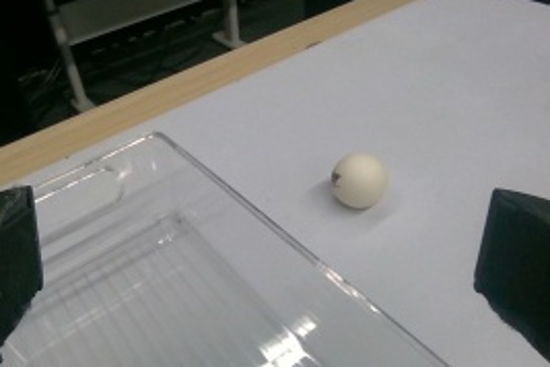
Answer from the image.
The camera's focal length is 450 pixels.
Let me know whether the white ball exceeds 3.2 in in width.
no
